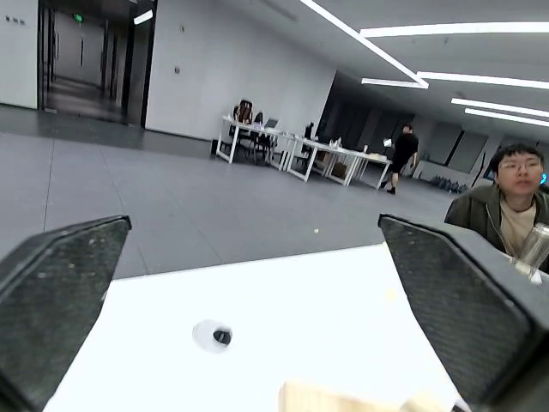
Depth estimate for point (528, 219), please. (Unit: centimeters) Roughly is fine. 104 centimetres
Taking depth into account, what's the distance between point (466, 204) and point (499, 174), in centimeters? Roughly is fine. 17 centimetres
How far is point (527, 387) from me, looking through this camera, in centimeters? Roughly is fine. 4 centimetres
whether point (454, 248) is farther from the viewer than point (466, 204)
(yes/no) No
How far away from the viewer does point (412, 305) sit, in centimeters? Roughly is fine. 8 centimetres
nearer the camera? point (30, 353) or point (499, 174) Point (30, 353)
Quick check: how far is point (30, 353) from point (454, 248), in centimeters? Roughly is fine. 10 centimetres
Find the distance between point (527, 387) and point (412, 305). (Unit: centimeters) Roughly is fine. 3 centimetres
